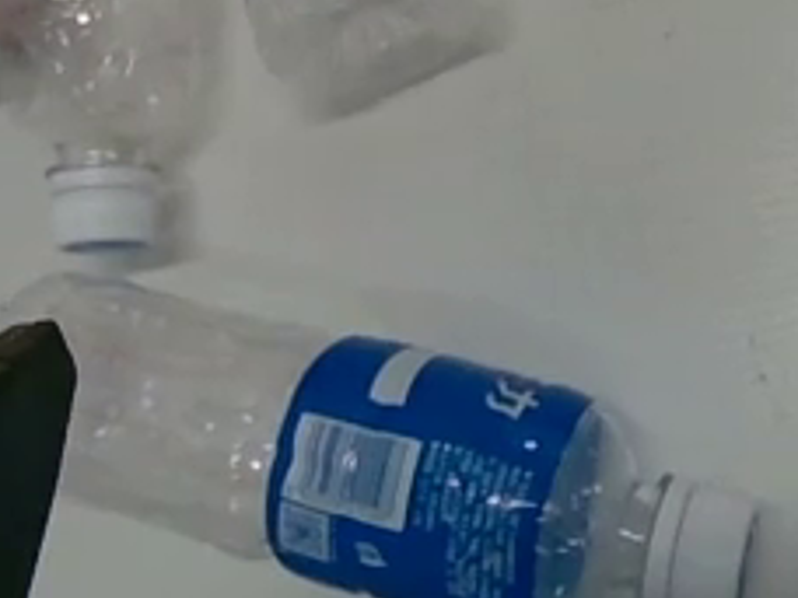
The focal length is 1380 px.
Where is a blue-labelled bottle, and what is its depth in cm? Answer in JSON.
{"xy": [467, 494], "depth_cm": 31.4}
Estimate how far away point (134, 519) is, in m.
0.417
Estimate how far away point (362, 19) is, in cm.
41.3
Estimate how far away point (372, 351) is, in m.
0.345
